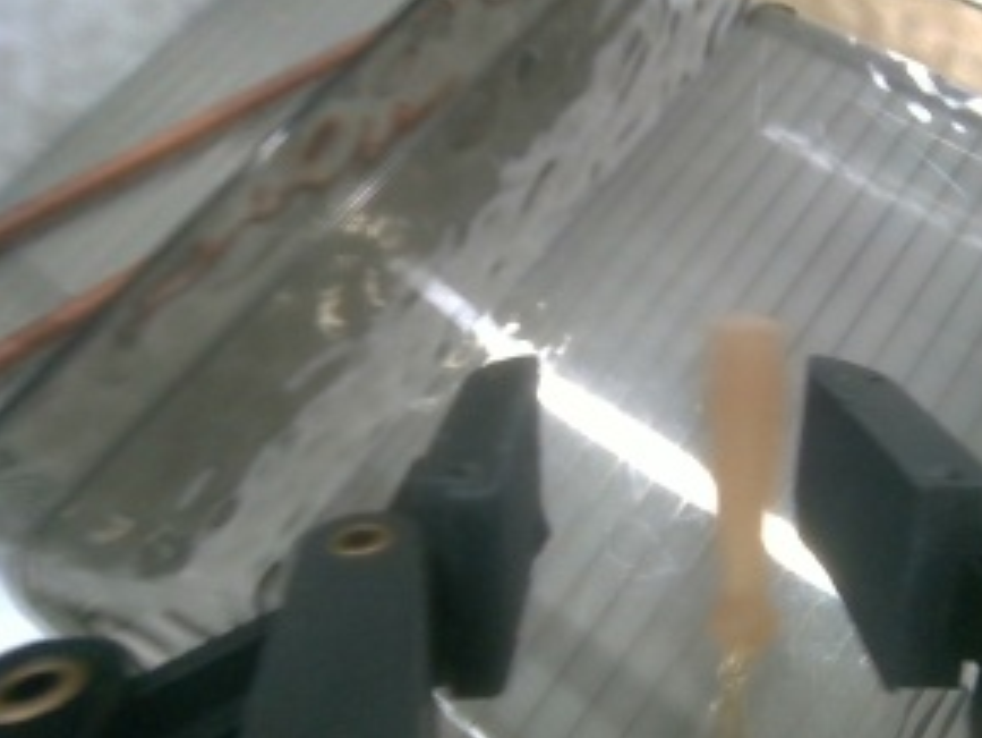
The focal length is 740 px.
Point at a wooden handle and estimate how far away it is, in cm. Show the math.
Position in the image: (745, 338)
Endpoints: (745, 317), (745, 654)
Span in pixels = 654 - 317 = 337 px
True span ≈ 9.1 cm
Distance from the camera = focal length · true span / span in pixels = 740 · 9.1 / 337 = 20.0 cm
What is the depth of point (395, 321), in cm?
19.9
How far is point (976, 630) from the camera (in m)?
0.071
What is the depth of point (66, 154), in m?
0.260
